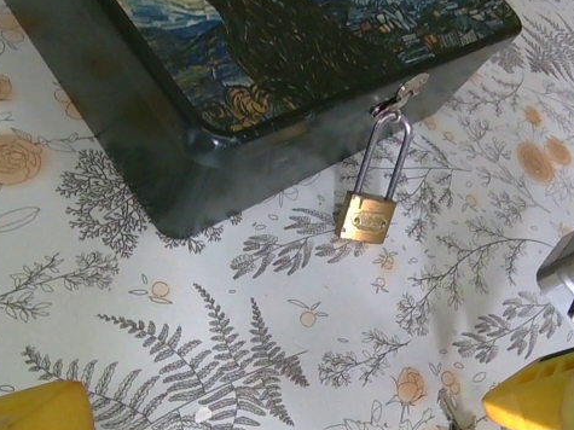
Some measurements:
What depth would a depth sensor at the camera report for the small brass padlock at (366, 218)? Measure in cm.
About 25.7 cm
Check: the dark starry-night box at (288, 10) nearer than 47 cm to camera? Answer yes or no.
Yes
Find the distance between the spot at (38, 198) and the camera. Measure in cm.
About 21.6 cm
